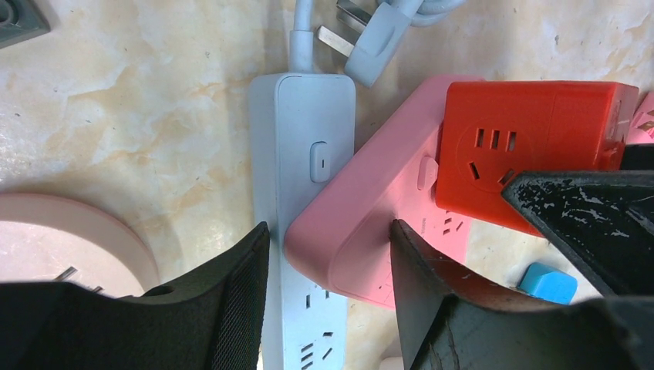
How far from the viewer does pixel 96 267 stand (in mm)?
131

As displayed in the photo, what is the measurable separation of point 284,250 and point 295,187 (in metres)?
0.03

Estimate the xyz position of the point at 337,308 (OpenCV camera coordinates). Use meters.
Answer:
(0.003, 0.068, 0.183)

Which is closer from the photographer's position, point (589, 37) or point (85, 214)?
point (85, 214)

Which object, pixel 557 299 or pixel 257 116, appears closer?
pixel 257 116

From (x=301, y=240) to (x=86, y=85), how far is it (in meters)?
0.11

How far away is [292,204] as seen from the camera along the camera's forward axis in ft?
0.47

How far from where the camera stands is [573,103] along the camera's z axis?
0.11 m

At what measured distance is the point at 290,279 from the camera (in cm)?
15.6

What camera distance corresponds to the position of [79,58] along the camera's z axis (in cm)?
13.2

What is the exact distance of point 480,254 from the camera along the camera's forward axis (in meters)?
0.26

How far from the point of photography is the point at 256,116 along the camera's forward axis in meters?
0.14

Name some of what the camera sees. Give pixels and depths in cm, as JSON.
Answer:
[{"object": "round pink socket", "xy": [62, 247], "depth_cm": 12.4}, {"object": "pink power strip", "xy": [362, 208], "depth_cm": 13.5}, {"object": "pale blue strip", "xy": [301, 153], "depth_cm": 14.1}]

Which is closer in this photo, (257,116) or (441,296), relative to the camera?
(441,296)

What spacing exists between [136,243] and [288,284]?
7.4 centimetres

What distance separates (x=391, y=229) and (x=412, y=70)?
0.10 meters

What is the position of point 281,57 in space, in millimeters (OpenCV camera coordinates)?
(-24, -62, 160)

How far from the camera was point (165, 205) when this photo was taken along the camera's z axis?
16.1 centimetres
